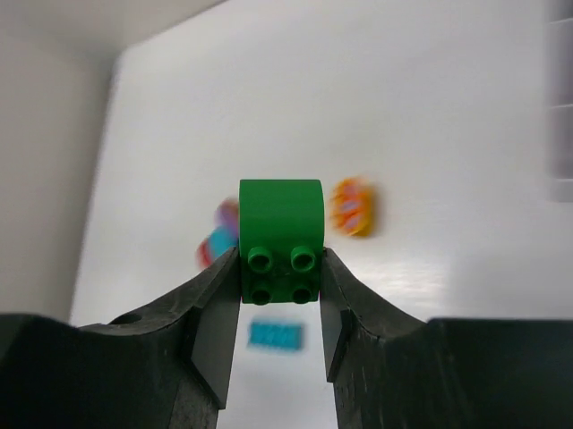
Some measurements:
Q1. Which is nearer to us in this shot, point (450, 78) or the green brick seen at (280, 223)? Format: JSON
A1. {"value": "green brick seen at (280, 223)"}

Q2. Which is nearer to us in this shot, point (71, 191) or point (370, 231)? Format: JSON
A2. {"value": "point (370, 231)"}

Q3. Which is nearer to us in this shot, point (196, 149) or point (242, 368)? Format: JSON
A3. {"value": "point (242, 368)"}

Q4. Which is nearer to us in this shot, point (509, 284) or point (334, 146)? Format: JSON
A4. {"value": "point (509, 284)"}

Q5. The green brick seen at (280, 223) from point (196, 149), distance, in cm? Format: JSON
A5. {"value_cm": 47.4}

